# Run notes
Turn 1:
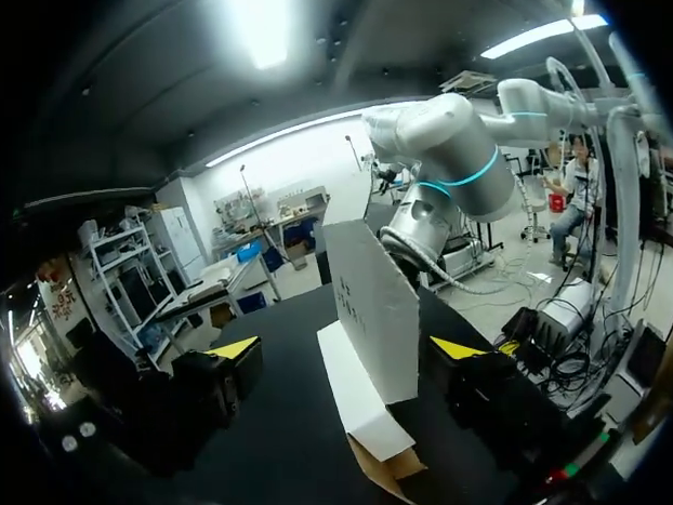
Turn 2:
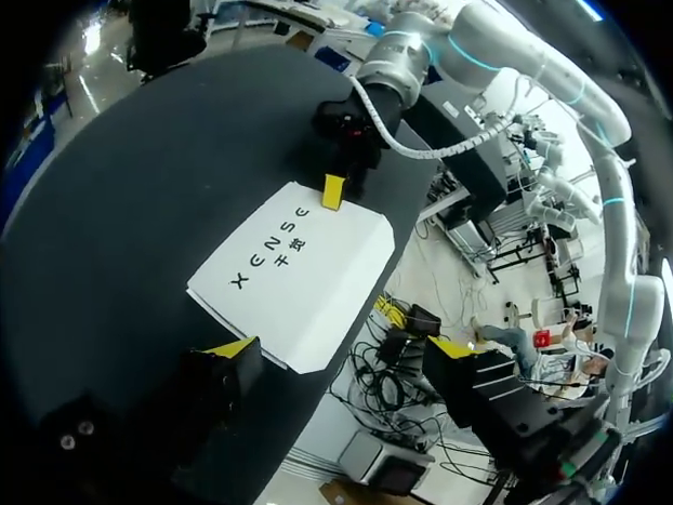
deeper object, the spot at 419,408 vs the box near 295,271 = spot at 419,408
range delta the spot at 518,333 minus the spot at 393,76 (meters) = 0.91
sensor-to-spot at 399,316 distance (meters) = 1.24
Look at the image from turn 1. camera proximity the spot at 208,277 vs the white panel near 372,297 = white panel near 372,297
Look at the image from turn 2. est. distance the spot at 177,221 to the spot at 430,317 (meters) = 1.40
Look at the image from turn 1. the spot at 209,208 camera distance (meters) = 4.26
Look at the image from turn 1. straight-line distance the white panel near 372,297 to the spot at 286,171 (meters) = 4.54
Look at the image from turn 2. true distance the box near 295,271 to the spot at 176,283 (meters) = 0.16
